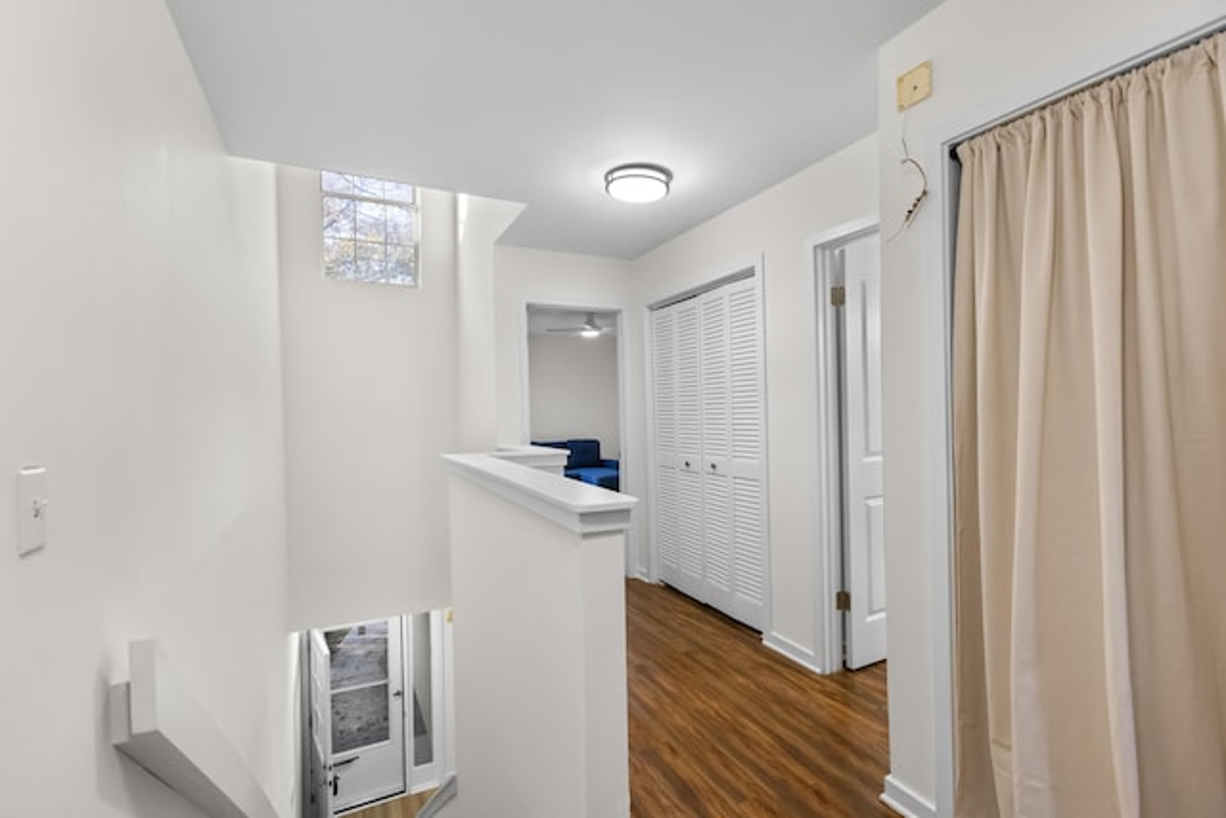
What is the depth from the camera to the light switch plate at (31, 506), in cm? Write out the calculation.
Edge pixels: (31, 467), (31, 554)
Actual span across the line of sight ~ 12.5 cm
Apparent span = 554 - 467 = 87 px
Focal length ~ 540 px
Distance from the camera = focal length * actual span / apparent span = 540 * 12.5 / 87 = 77.6 cm
